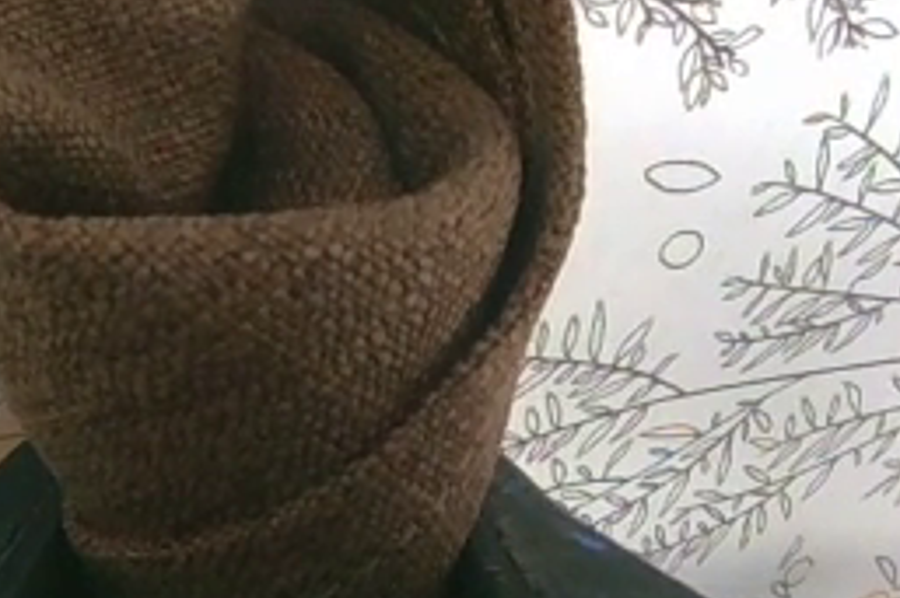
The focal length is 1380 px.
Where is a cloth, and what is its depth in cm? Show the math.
Location: (225, 61)
Endpoints: (51, 460), (568, 236)
Size in pixels = √((568 − 51)² + (460 − 236)²) = 563 px
Real size ≈ 4.3 cm
Depth = focal length × real size / size in pixels = 1380 × 4.3 / 563 = 10.5 cm
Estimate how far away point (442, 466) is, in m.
0.103
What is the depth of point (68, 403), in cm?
9.8
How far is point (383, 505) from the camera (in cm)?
10.2
